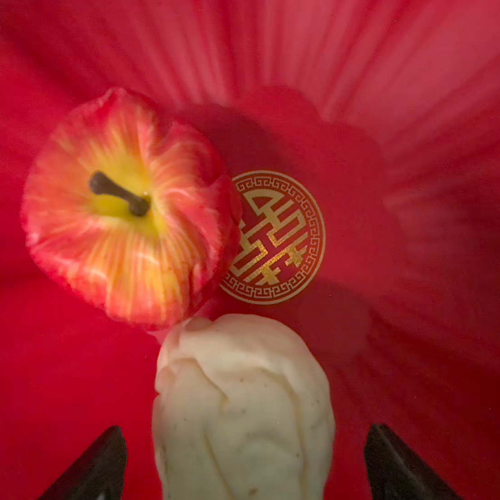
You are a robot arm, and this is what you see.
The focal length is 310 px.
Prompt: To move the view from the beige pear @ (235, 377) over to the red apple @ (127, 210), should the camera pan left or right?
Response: left

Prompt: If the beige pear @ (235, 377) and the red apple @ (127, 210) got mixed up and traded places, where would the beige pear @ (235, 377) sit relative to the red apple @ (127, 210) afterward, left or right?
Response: left

